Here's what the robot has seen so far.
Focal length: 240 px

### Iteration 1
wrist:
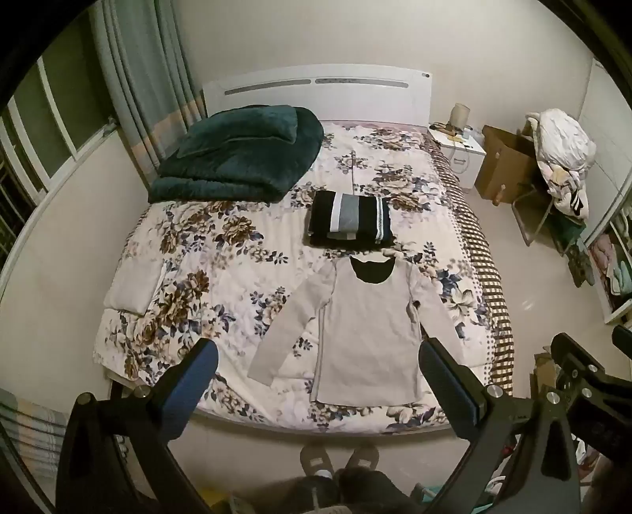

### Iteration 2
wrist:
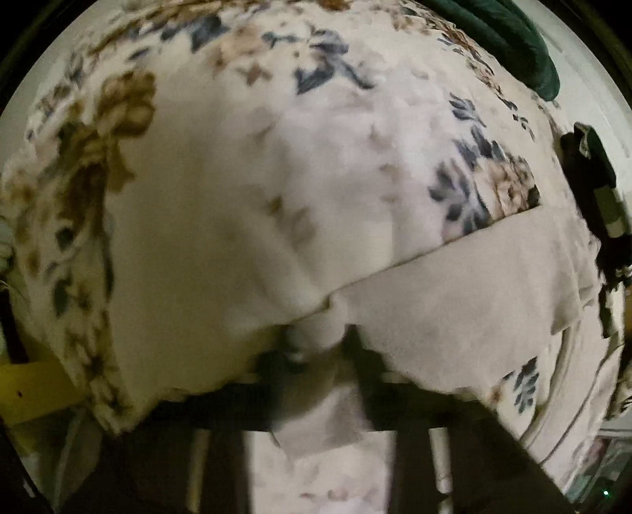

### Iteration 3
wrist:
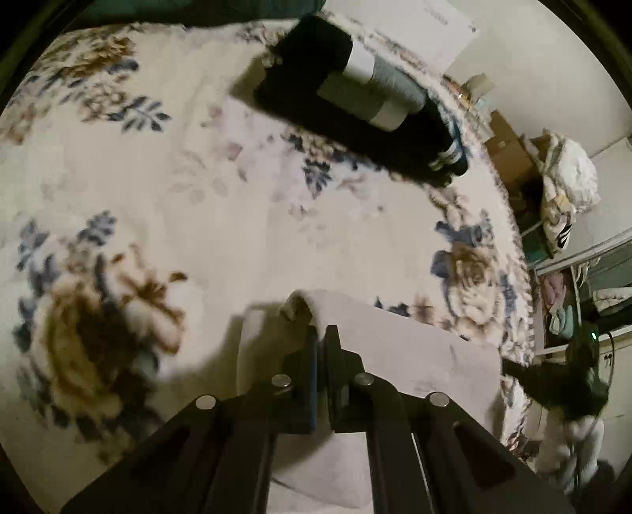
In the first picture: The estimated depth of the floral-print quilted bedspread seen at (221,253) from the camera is 36.5 in.
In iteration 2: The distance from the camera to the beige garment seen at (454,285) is 5.1 in.
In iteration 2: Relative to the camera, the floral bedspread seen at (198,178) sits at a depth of 4.4 in.
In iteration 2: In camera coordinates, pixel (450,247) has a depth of 5.2 in.
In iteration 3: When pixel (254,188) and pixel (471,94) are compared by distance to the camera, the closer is pixel (254,188).
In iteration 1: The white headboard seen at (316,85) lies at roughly 58.1 in from the camera.
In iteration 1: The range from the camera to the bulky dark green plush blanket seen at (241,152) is 42.0 in.
